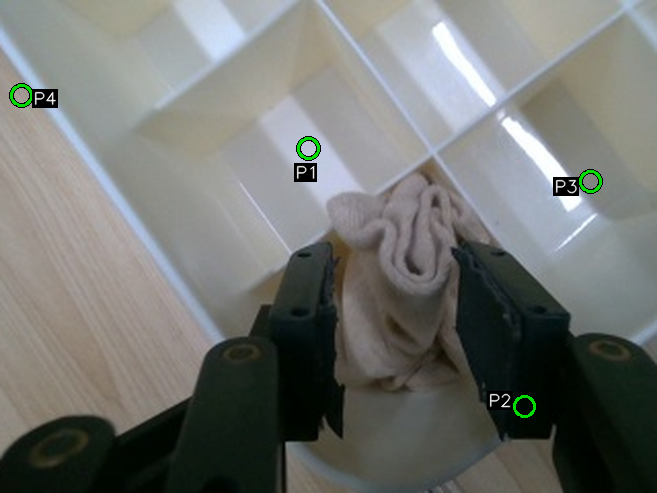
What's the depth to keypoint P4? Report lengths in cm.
19.2
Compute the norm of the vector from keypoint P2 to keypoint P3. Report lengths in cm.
11.9
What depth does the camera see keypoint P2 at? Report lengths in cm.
7.0
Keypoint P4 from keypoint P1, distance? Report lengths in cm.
12.3
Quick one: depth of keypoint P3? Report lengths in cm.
15.7
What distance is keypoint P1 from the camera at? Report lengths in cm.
17.2
